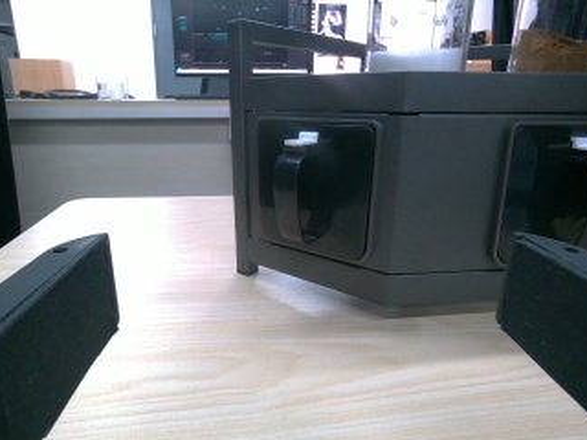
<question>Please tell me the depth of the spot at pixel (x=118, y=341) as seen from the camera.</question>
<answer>Roughly 200 millimeters from the viewpoint.</answer>
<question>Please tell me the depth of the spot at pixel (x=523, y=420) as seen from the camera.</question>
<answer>Roughly 160 millimeters from the viewpoint.</answer>
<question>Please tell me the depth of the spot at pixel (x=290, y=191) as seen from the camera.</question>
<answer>Roughly 207 millimeters from the viewpoint.</answer>
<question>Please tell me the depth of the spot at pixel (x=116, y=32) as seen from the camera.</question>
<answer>Roughly 3597 millimeters from the viewpoint.</answer>
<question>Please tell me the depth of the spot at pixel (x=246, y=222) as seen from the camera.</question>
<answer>Roughly 266 millimeters from the viewpoint.</answer>
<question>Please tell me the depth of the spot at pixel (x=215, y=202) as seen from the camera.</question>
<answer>Roughly 512 millimeters from the viewpoint.</answer>
